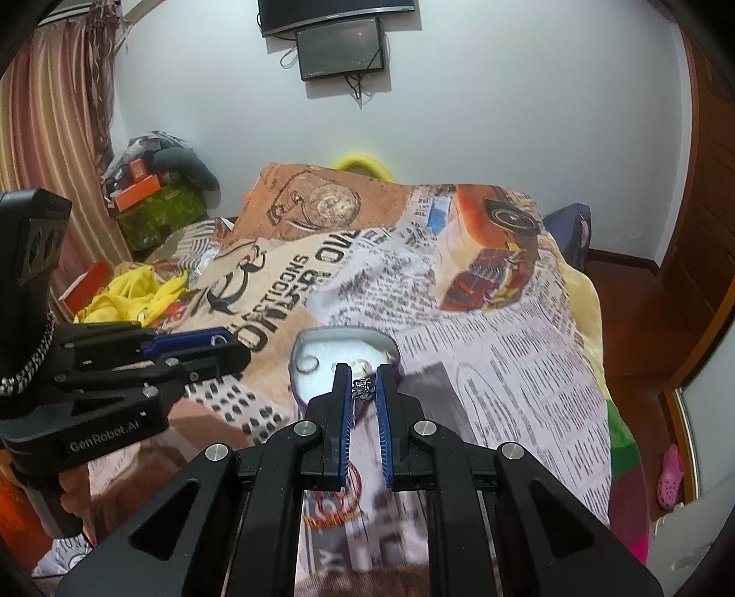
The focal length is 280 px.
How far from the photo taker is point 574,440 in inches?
6.59

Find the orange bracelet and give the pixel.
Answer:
(342, 498)

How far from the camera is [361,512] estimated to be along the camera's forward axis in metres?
0.159

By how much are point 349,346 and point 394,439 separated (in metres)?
0.198

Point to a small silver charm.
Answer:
[362, 387]

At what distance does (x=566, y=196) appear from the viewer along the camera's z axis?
1.134 metres

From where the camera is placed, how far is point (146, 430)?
0.251ft

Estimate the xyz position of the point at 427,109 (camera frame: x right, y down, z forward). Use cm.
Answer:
(32.3, -89.7, 106.2)

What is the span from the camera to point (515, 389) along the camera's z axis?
0.721 feet

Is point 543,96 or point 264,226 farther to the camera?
point 543,96

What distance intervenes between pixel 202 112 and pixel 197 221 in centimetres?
70.5

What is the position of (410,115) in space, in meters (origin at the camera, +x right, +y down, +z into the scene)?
(0.247, -0.878, 1.101)

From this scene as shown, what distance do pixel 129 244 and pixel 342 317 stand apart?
1827 millimetres

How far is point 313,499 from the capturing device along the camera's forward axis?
17.0 cm

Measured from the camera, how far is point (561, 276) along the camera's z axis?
0.383 meters

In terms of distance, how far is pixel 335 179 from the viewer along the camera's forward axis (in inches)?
26.84

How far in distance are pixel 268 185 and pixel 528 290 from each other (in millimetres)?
636

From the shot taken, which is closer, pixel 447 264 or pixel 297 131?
pixel 447 264

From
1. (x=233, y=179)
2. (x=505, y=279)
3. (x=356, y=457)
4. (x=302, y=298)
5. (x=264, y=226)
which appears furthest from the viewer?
(x=233, y=179)
